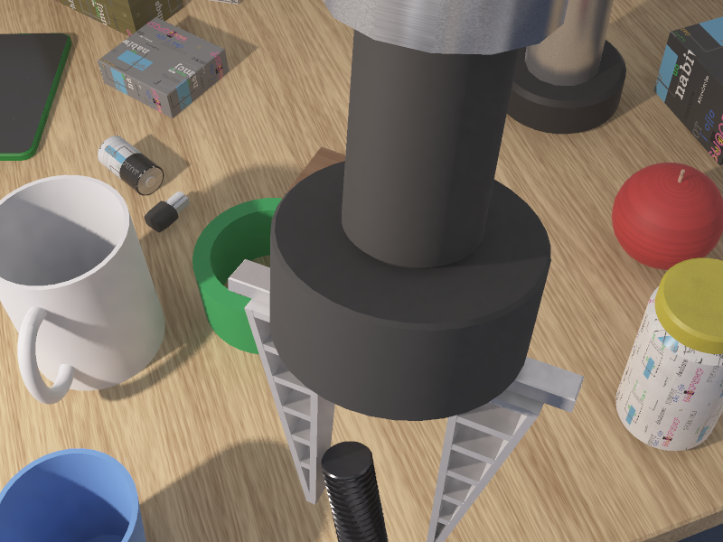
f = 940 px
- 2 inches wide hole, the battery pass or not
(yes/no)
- Yes
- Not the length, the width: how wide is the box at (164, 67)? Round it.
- It's about 3 inches across.
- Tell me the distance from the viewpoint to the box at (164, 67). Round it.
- Somewhere near 31 inches.
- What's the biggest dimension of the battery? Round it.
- 2 inches or so.
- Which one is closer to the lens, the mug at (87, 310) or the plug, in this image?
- The closer one is the mug.
